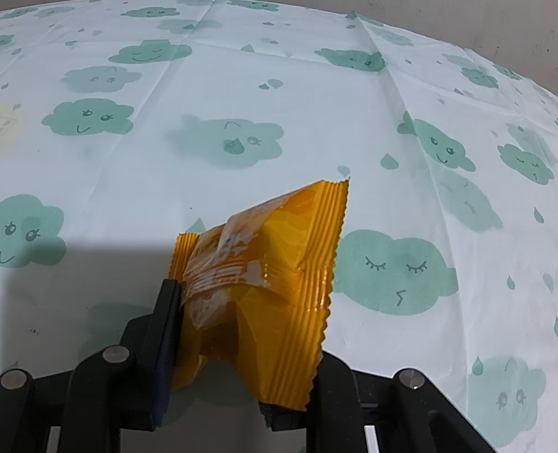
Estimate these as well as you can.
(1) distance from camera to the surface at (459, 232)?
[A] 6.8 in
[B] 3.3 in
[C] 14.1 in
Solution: [A]
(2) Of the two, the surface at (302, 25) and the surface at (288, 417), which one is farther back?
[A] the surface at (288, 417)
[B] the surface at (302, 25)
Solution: [B]
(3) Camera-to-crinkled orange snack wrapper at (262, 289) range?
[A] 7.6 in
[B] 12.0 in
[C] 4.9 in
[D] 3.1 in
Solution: [D]
